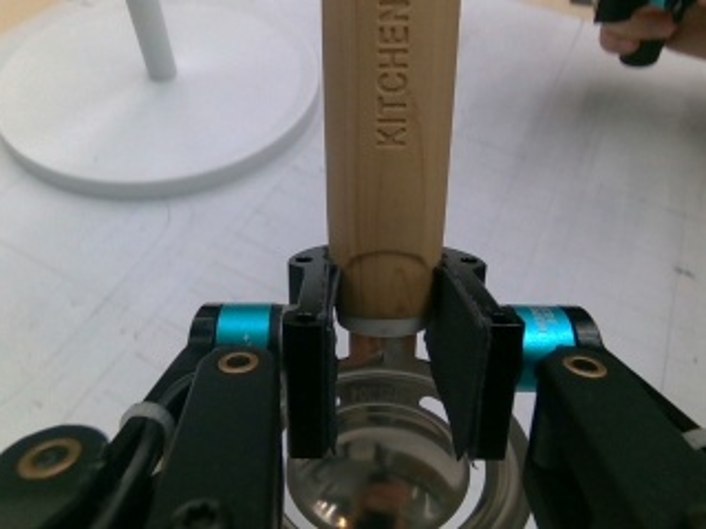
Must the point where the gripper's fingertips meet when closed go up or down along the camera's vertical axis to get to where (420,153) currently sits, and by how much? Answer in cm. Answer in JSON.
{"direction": "up", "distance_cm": 2.6}

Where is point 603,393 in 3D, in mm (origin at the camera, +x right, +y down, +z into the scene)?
(33, 17, 63)

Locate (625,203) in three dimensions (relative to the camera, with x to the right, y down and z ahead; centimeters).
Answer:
(16.0, -3.6, 28.6)

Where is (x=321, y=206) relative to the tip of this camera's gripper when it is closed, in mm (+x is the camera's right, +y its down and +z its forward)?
(-24, -40, 155)

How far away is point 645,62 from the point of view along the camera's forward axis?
0.308 meters

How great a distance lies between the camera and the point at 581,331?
0.075m

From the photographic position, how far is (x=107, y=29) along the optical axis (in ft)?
1.122

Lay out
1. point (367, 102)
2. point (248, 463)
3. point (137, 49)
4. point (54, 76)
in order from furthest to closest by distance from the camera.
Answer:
point (137, 49) > point (54, 76) > point (367, 102) > point (248, 463)

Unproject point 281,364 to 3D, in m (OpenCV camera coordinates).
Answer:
(-0.011, 0.016, 0.074)

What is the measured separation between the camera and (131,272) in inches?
9.28

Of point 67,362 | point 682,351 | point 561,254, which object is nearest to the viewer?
point 67,362

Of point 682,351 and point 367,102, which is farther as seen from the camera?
point 682,351

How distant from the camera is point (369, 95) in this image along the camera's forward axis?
7.8 centimetres

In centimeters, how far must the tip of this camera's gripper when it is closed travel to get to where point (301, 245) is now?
14.3

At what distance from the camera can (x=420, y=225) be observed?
0.087 m

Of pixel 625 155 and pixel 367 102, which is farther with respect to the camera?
pixel 625 155

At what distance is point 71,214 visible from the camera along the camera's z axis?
25.3cm

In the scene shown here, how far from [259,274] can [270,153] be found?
0.269 feet

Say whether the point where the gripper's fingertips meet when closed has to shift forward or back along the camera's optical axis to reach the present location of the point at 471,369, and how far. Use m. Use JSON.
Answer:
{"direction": "back", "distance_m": 0.038}

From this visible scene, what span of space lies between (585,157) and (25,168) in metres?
0.340

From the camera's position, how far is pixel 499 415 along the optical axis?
75 millimetres

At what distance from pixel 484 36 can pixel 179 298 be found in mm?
312

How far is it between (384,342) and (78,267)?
204mm

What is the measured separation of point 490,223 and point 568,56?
194 millimetres

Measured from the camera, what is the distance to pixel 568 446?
0.201ft

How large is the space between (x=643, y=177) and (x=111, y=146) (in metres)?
0.320
